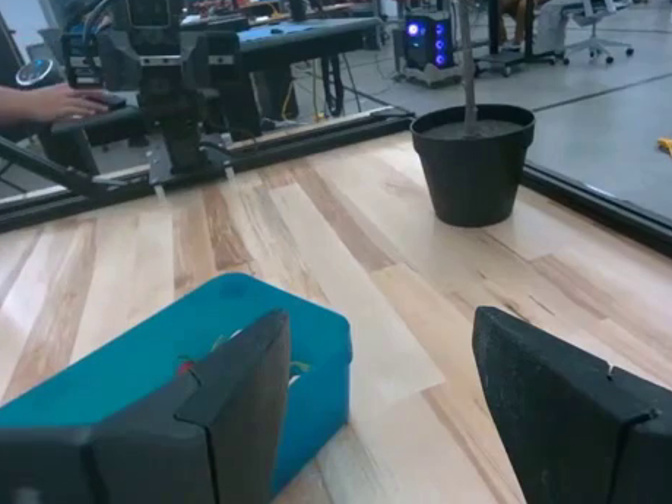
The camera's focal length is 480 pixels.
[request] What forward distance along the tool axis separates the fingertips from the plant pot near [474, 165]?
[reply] about 14.0 in
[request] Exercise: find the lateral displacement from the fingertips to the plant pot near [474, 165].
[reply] right by 4.7 in
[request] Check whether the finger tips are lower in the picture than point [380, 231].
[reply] yes
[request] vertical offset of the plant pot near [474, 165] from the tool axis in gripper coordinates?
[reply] down by 1.4 in
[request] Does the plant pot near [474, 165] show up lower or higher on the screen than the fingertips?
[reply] higher
